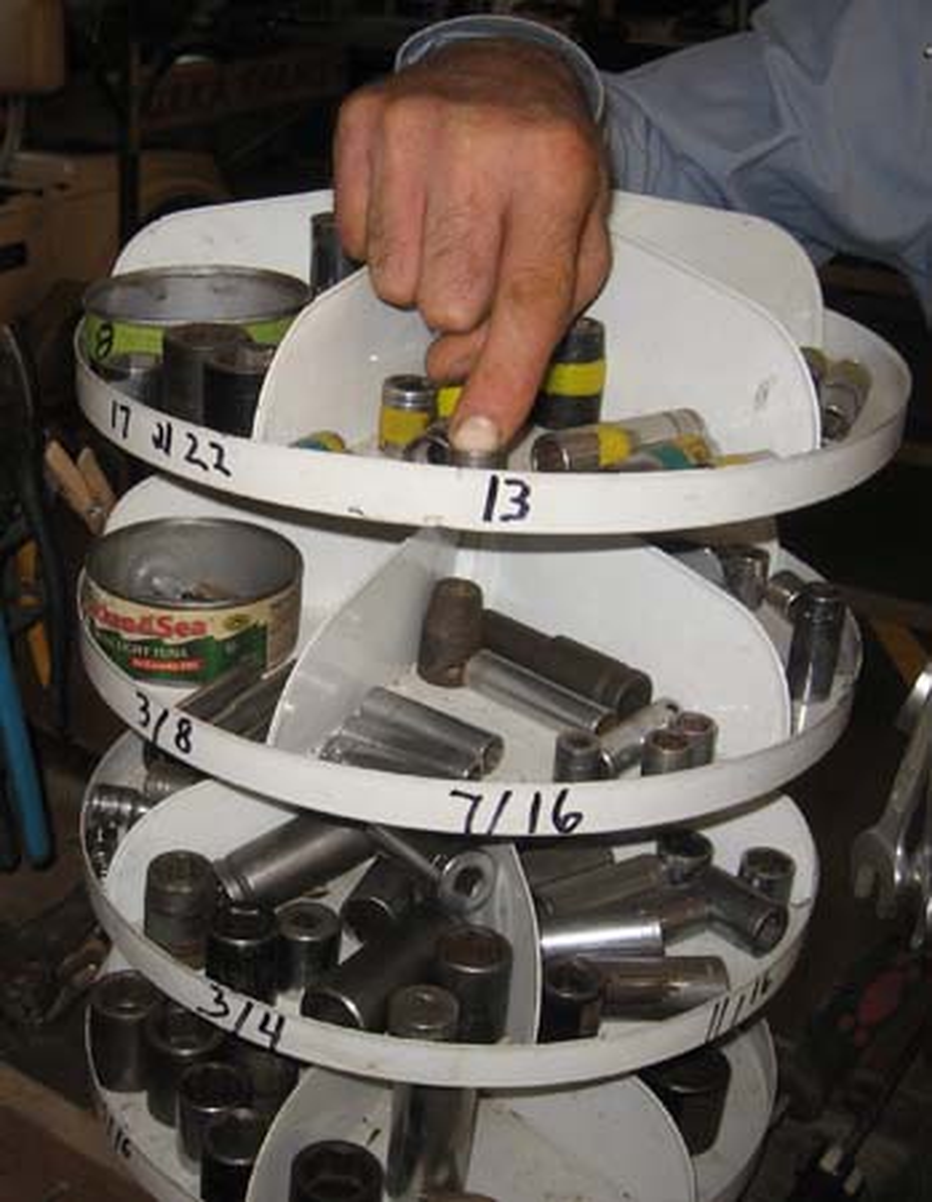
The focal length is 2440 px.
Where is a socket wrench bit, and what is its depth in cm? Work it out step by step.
Pixel: (570, 663)
Endpoints: (484, 626), (650, 698)
Size in the image = √((650 − 484)² + (698 − 626)²) = 181 px
Actual size ≈ 6.9 cm
Distance from the camera = focal length × actual size / size in the image = 2440 × 6.9 / 181 = 93.0 cm
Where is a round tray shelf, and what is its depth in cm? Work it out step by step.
Pixel: (527, 588)
Endpoints: (84, 647), (847, 701)
Size in the image = √((847 − 84)² + (701 − 647)²) = 765 px
Actual size ≈ 28.6 cm
Distance from the camera = focal length × actual size / size in the image = 2440 × 28.6 / 765 = 91.2 cm
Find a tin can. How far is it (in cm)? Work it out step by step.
Pixel: (185, 303)
Endpoints: (84, 321), (308, 292)
Size in the image = √((308 − 84)² + (321 − 292)²) = 226 px
Actual size ≈ 9.0 cm
Distance from the camera = focal length × actual size / size in the image = 2440 × 9.0 / 226 = 97.2 cm
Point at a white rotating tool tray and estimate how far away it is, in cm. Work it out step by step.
Pixel: (663, 353)
Endpoints: (78, 385), (903, 377)
Size in the image = √((903 − 78)² + (385 − 377)²) = 825 px
Actual size ≈ 30.5 cm
Distance from the camera = focal length × actual size / size in the image = 2440 × 30.5 / 825 = 90.2 cm
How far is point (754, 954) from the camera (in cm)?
94.1
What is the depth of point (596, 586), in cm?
94.9
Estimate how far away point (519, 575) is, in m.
0.98
